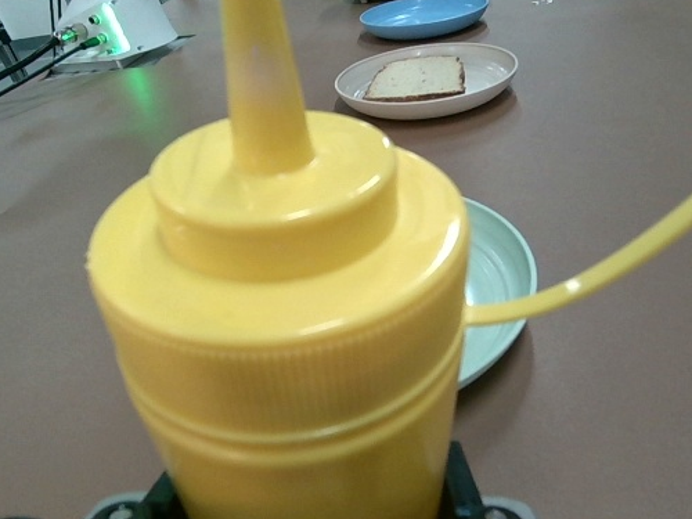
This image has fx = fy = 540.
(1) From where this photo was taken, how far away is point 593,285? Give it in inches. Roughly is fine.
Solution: 11 inches.
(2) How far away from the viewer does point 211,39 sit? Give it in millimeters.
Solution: 1004 millimeters.
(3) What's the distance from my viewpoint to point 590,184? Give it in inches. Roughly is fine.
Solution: 15 inches.
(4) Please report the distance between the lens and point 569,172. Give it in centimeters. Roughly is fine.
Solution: 41 centimeters.
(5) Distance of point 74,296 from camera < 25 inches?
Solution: Yes.
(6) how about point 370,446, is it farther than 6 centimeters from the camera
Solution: Yes.
